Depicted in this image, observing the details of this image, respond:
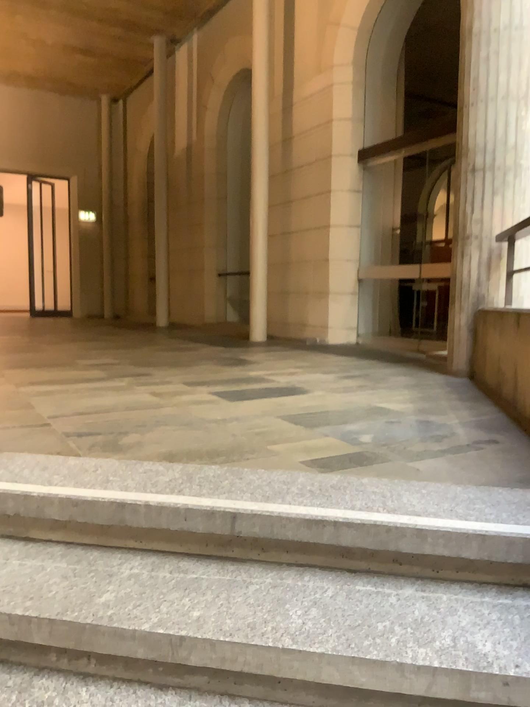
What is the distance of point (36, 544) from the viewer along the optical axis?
5.44 ft

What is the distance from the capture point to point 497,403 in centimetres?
302

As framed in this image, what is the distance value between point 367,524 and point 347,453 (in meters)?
0.61

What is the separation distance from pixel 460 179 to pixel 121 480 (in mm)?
3154

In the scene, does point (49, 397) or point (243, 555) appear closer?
point (243, 555)

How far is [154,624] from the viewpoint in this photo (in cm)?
127

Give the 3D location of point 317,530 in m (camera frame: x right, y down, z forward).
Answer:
(0.14, 0.47, 1.49)

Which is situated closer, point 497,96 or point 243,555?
point 243,555

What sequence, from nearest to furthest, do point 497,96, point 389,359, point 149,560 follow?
point 149,560
point 497,96
point 389,359

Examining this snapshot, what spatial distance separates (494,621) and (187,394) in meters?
2.12

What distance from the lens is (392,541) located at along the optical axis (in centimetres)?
146

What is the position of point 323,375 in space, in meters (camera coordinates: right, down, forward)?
(0.39, 0.20, 3.90)

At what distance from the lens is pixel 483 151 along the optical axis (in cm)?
379

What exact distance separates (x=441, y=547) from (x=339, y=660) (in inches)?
16.1

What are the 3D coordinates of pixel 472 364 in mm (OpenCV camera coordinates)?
(1311, 118, 3719)

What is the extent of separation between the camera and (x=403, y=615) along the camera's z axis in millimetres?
1294

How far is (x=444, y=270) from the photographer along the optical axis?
14.3 feet

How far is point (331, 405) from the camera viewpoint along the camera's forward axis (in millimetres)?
2902

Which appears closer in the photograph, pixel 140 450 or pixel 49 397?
pixel 140 450

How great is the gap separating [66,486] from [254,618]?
698 millimetres

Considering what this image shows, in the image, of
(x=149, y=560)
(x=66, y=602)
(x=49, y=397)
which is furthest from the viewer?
(x=49, y=397)

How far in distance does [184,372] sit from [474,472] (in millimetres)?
2442

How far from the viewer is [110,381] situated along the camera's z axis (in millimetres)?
3545
